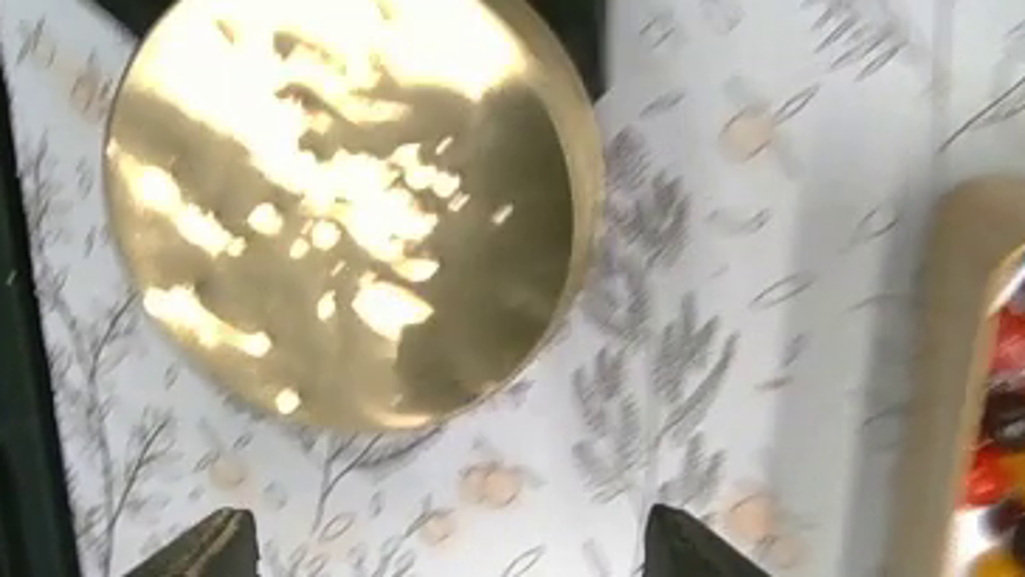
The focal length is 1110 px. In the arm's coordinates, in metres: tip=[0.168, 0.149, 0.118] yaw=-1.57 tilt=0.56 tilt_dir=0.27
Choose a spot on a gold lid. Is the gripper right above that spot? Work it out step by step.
Gold lid: pixel (356, 147)
Going straight down, the gripper lands at: (539, 318)
Gap right in the image ≈ -0.022 m
Gap up in the image ≈ 0.046 m
Image right, in the arm's axes = (cos(yaw), sin(yaw)) = (cos(-1.57), sin(-1.57)) = (0.001, -1.000)
Image up, in the arm's axes = (-sin(yaw), cos(yaw)) = (1.000, 0.001)
Move = gap right · image right + gap up · image up = -0.022 · (0.001, -1.000) + 0.046 · (1.000, 0.001) = (0.046, 0.022) m
Goal = tip + move = (0.168, 0.149) + (0.046, 0.022) = (0.214, 0.171) m
Length of the move = √(0.046² + 0.022²) = 0.051 m
Lined up (within 0.02 m)? 0.051 ≥ 0.02, so no
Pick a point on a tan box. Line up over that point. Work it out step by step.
Tan box: pixel (995, 218)
Going straight down, the gripper lands at: (539, 318)
Gap right in the image ≈ 0.085 m
Gap up in the image ≈ 0.032 m
Image right, in the arm's axes = (cos(yaw), sin(yaw)) = (cos(-1.57), sin(-1.57)) = (0.001, -1.000)
Image up, in the arm's axes = (-sin(yaw), cos(yaw)) = (1.000, 0.001)
Move = gap right · image right + gap up · image up = 0.085 · (0.001, -1.000) + 0.032 · (1.000, 0.001) = (0.032, -0.085) m
Goal = tip + move = (0.168, 0.149) + (0.032, -0.085) = (0.200, 0.064) m
Length of the move = √(0.032² + (-0.085)²) = 0.091 m
Lined up before moving (within 0.02 m)? 0.091 ≥ 0.02, so no
